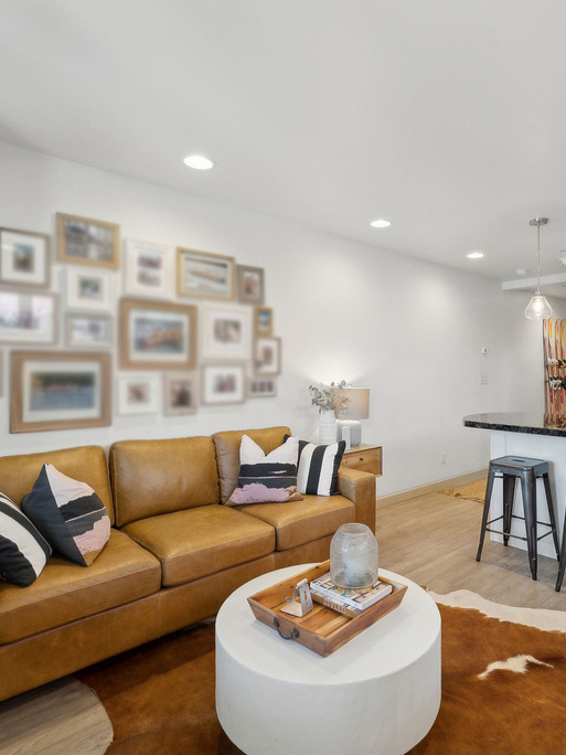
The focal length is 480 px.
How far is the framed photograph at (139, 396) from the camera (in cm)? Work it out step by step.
Opposite edges: (132, 373), (132, 414)
Real size ≈ 26.8 cm
Size in the image = 414 − 373 = 41 px
Distance = focal length × real size / size in the image = 480 × 26.8 / 41 = 313.8 cm
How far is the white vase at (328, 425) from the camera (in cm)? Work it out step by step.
Opposite edges: (327, 410), (327, 444)
Real size ≈ 27.8 cm
Size in the image = 444 − 410 = 34 px
Distance = focal length × real size / size in the image = 480 × 27.8 / 34 = 392.5 cm
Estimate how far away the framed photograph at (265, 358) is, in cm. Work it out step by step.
Opposite edges: (267, 336), (267, 375)
Real size ≈ 30.8 cm
Size in the image = 375 − 336 = 39 px
Distance = focal length × real size / size in the image = 480 × 30.8 / 39 = 379.1 cm
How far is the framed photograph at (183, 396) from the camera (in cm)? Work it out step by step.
Opposite edges: (180, 372), (180, 415)
Real size ≈ 29.4 cm
Size in the image = 415 − 372 = 43 px
Distance = focal length × real size / size in the image = 480 × 29.4 / 43 = 328.2 cm
